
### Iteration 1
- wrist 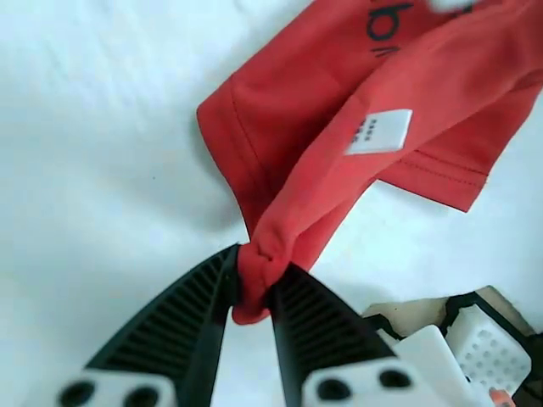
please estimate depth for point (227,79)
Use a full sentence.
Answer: Point (227,79) has a depth from the camera of 14.8 centimetres.
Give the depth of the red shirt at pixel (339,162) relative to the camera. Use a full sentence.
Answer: The camera's distance to the red shirt at pixel (339,162) comes out to 13.1 centimetres.
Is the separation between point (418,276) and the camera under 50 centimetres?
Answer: Yes

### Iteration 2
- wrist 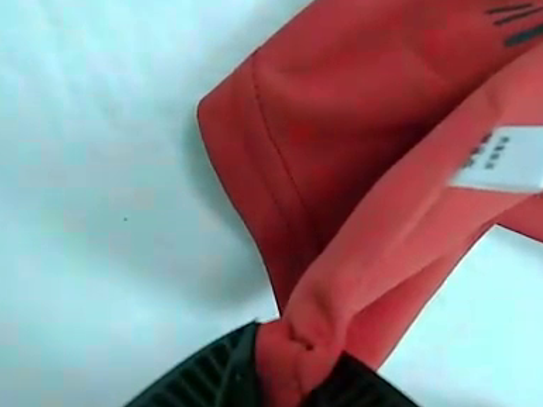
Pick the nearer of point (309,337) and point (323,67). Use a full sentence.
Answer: Of the two, point (309,337) and point (323,67), the one nearest the camera is point (309,337).
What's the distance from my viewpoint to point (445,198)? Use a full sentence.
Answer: The camera sees point (445,198) at a depth of 13.4 centimetres.
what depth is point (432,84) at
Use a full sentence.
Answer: The estimated depth of point (432,84) from the camera is 14.7 centimetres.
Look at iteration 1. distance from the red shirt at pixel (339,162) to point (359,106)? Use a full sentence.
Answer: distance from the red shirt at pixel (339,162) to point (359,106) is roughly 2.1 centimetres

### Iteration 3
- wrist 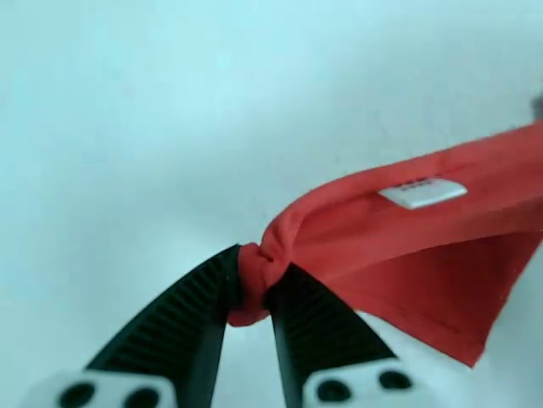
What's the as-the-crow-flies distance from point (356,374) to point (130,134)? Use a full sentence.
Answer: Taking depth into account, point (356,374) and point (130,134) are 32.1 centimetres apart.
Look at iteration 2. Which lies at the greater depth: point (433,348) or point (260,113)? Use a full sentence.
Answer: Comparing how far point (433,348) and point (260,113) are from the camera, the farther is point (433,348).
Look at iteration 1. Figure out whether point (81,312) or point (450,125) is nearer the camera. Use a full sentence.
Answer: Looking at point (450,125) and point (81,312), the camera sits closer to point (450,125).
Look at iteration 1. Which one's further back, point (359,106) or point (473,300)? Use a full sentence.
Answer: Of the two, point (359,106) and point (473,300), the farther is point (473,300).
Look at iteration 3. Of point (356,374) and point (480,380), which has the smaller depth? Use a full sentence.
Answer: Comparing point (356,374) and point (480,380), the smaller distance from the camera belongs to point (356,374).
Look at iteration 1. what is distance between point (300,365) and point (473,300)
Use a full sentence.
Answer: distance from point (300,365) to point (473,300) is roughly 17.8 centimetres
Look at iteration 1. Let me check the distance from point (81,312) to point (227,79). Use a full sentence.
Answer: Point (81,312) and point (227,79) are 14.9 centimetres apart.
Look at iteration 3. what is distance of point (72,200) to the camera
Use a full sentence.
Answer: By my estimate, point (72,200) is 35.8 centimetres from the camera.
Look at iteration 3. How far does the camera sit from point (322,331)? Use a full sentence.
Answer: From where the picture was taken, point (322,331) is about 9.2 centimetres away.
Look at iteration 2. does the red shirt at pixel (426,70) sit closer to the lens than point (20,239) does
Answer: Yes
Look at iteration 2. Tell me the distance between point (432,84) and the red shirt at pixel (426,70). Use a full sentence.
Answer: Between point (432,84) and the red shirt at pixel (426,70), the distance is 0.3 centimetres.
